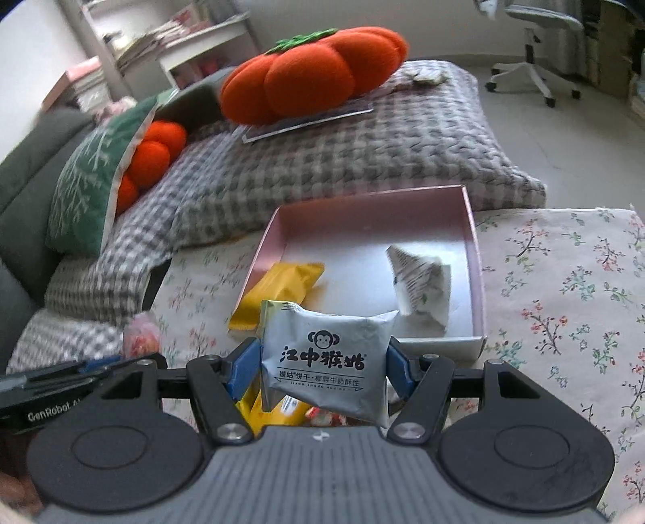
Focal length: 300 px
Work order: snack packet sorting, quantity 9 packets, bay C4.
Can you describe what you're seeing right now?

My gripper is holding a small silvery-white packet in front of an open pink box on a floral cloth, with a checked sofa cover and orange plush cushions behind it.

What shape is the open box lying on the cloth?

It is rectangular with low sides.

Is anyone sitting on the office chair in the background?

No, it's empty.

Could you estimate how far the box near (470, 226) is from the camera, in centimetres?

28.5 centimetres

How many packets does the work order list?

9 packets

